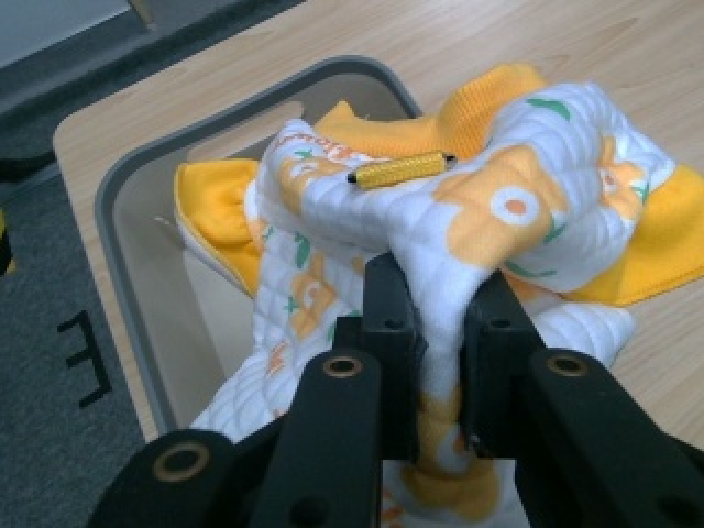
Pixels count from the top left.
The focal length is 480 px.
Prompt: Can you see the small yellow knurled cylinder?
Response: Yes

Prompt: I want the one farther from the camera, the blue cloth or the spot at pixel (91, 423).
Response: Not in view

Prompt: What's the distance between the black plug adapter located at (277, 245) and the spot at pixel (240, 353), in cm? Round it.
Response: No black plug adapter in this image

